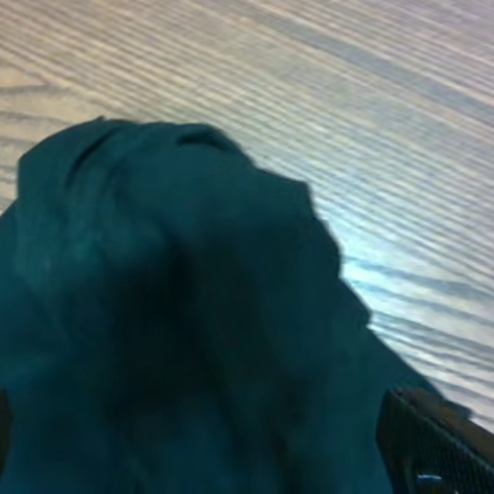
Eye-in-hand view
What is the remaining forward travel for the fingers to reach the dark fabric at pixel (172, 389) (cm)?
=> 5.3
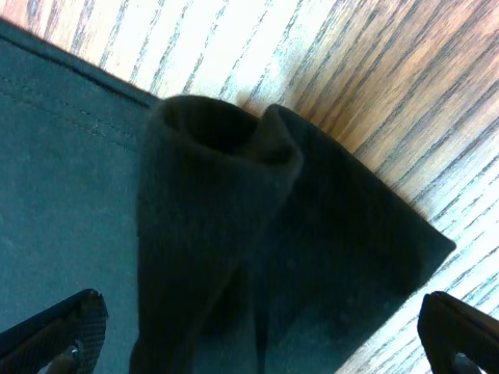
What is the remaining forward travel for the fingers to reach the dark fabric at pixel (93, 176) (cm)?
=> 4.8
